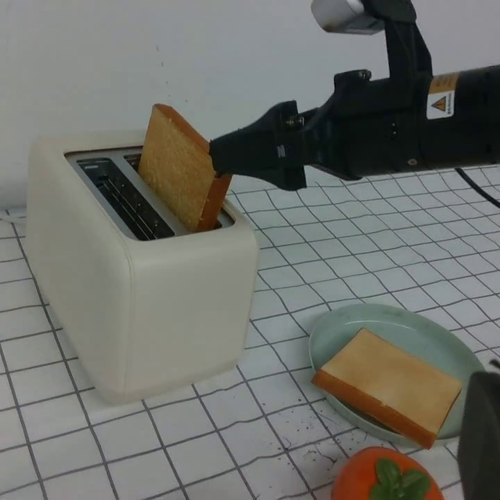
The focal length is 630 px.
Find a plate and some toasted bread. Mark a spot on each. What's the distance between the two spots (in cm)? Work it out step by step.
Plate: at (398, 325), depth ~ 70.2 cm
Toasted bread: at (376, 377), depth ~ 57.9 cm
Difference in the image plane ~ 5.8 cm
Depth difference = 70.2 - 57.9 = 12.3 cm
Straight-line distance = sqrt(difference in the image plane**2 + depth difference**2) = sqrt(5.8**2 + 12.3**2) = 13.6 cm
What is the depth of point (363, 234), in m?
0.89
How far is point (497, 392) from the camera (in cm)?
10.5
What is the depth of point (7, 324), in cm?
60.2
